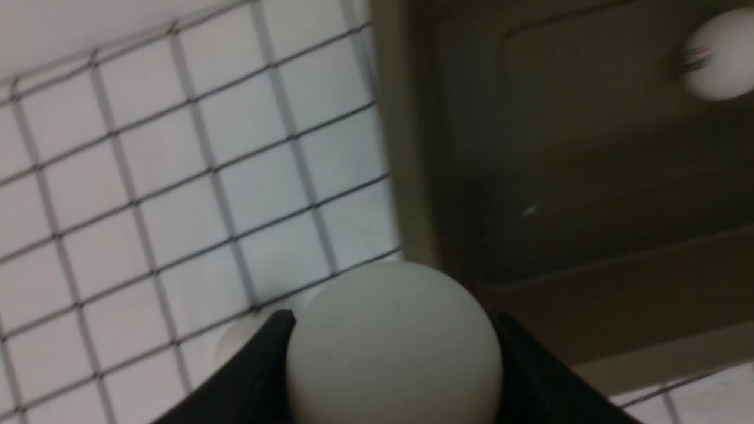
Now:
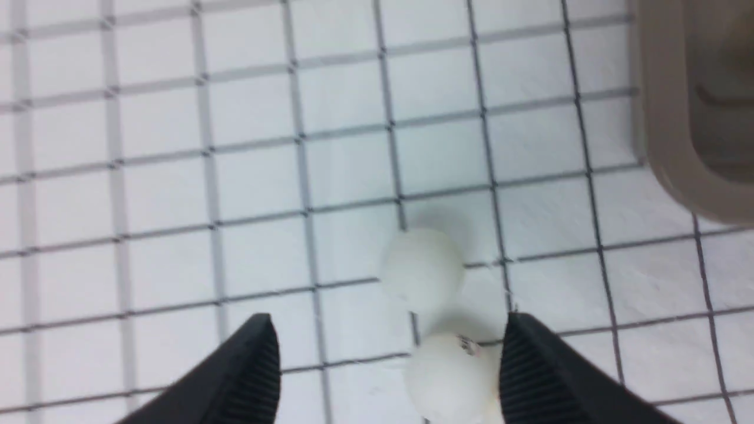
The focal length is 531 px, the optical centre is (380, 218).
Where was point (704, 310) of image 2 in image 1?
hidden
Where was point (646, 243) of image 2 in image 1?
hidden
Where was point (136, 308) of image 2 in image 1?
out of view
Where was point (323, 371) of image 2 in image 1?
out of view
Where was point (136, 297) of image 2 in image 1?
out of view
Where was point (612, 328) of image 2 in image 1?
out of view
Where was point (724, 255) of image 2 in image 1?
hidden
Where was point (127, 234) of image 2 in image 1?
out of view
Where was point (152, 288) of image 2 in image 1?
out of view
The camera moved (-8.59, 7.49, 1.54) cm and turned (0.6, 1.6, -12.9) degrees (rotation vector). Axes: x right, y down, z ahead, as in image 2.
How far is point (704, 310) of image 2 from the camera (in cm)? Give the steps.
In image 1: hidden, so can't triangulate
Depth ≈ 26.6 cm
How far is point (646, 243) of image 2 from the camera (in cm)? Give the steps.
In image 1: hidden, so can't triangulate
Depth ≈ 26.9 cm
